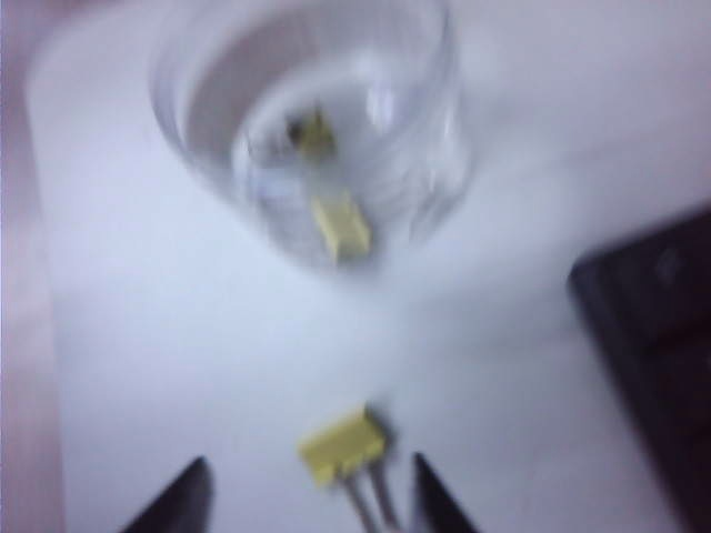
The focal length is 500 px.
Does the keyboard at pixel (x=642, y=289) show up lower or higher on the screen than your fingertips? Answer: In the picture, the keyboard at pixel (x=642, y=289) appears higher than the fingertips.
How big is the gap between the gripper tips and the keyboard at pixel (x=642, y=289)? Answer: Around 10.8 centimetres to the keyboard at pixel (x=642, y=289).
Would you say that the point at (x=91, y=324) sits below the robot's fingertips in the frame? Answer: No.
